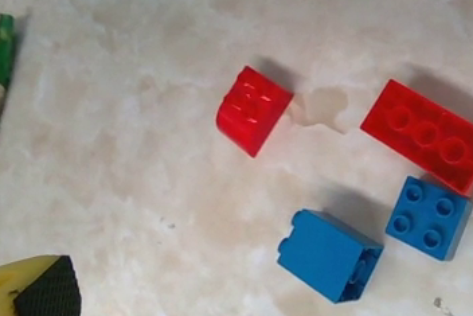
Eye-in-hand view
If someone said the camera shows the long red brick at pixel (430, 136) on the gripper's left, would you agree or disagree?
disagree

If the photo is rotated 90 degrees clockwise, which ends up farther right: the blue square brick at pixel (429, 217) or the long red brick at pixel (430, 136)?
the long red brick

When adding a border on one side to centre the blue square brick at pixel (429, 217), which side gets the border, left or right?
right

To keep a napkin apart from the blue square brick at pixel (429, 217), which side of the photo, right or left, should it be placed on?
left

